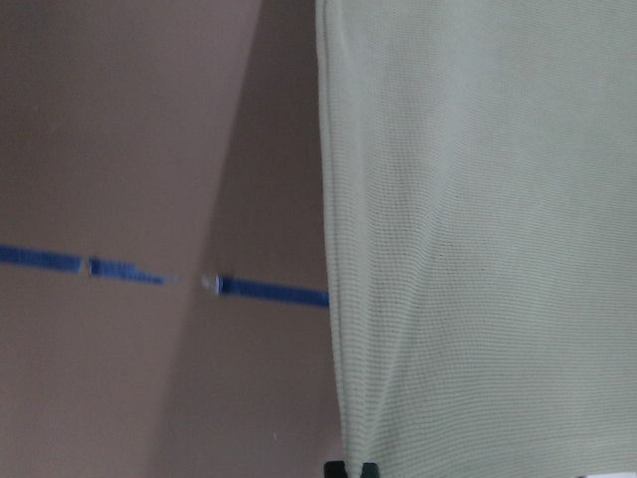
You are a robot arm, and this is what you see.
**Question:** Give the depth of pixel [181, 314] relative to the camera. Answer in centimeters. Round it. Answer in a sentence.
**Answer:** Looking through the camera, pixel [181, 314] is about 28 centimetres away.

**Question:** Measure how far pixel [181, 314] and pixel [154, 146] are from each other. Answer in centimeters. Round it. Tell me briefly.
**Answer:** Straight-line distance, pixel [181, 314] to pixel [154, 146]: 10 centimetres.

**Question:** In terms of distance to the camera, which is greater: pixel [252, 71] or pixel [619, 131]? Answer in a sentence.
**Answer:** Of the pair pixel [252, 71] and pixel [619, 131], the one farther out is pixel [619, 131].

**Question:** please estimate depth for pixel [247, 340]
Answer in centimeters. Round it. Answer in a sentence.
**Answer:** The estimated depth of pixel [247, 340] from the camera is 29 centimetres.

